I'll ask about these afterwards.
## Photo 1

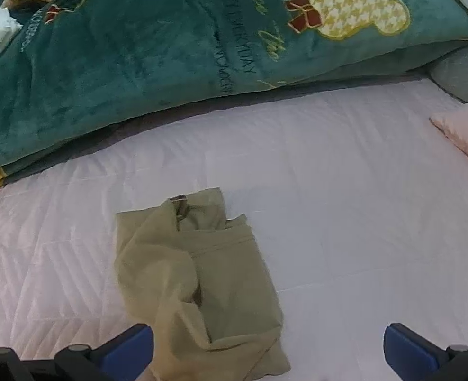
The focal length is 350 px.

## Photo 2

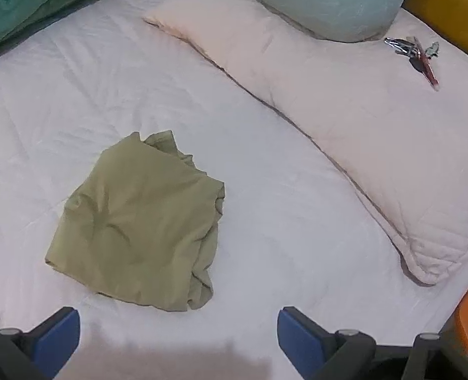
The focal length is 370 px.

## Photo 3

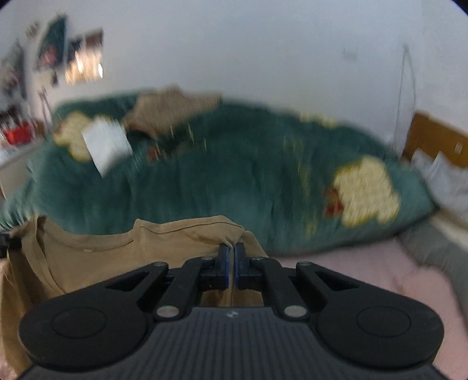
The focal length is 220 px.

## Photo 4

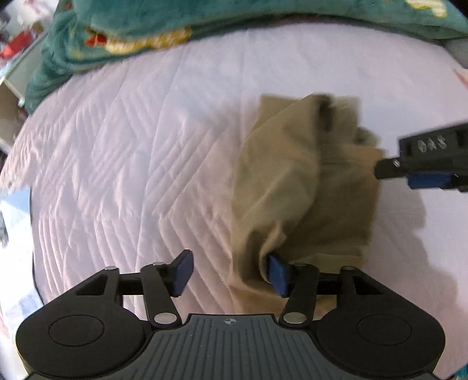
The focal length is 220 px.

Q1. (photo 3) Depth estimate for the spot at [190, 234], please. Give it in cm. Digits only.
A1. 14.8

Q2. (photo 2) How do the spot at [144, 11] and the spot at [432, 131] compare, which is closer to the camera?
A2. spot at [432, 131]

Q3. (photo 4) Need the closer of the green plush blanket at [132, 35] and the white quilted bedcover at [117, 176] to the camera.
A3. white quilted bedcover

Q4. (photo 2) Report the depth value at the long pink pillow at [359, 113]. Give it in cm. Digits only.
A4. 50.8

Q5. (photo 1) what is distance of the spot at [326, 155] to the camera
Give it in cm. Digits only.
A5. 54.5

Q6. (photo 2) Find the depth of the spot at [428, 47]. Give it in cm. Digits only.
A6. 58.1

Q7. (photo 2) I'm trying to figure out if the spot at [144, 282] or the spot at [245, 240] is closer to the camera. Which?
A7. spot at [144, 282]

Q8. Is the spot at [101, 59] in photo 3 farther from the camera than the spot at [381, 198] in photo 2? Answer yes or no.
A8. yes

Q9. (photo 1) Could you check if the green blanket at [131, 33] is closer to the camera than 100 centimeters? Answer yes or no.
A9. yes

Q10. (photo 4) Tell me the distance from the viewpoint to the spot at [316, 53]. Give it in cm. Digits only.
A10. 34.1

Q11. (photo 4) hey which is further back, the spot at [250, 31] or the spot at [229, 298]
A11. spot at [250, 31]

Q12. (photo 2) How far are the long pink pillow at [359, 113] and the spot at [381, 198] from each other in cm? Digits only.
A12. 12.5

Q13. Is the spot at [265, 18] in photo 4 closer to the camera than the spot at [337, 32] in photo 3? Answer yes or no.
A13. yes

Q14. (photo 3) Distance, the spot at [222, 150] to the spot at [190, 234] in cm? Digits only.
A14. 37.1

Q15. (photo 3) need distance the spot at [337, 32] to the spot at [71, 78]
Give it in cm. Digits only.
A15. 116.2

